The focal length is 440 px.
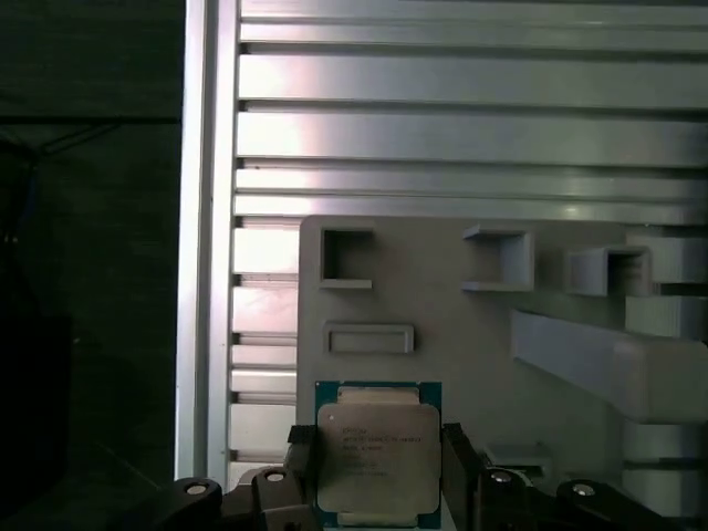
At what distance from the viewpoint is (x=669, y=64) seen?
0.979 feet

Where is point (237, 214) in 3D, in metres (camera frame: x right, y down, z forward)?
(-0.078, -0.038, 0.301)

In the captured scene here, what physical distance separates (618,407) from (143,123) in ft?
4.117

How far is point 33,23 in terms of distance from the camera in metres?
1.180

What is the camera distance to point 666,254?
0.297 meters

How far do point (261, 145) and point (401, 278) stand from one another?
0.131m

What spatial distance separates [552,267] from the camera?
292 millimetres

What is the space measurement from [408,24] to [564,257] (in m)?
0.191

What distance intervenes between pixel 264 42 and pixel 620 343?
282 millimetres

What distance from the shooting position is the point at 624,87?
0.298 m

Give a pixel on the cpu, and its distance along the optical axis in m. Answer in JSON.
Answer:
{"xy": [377, 454], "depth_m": 0.150}

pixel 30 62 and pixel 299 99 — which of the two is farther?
pixel 30 62

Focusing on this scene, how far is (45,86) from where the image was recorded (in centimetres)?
117.6

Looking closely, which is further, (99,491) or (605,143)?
(99,491)

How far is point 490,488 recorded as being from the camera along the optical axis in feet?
0.349

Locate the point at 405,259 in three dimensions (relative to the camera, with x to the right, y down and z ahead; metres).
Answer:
(0.036, -0.007, 0.292)

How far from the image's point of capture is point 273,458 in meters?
0.297

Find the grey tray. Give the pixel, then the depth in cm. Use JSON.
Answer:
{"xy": [487, 343], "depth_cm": 29.1}

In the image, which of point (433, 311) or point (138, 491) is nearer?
point (433, 311)
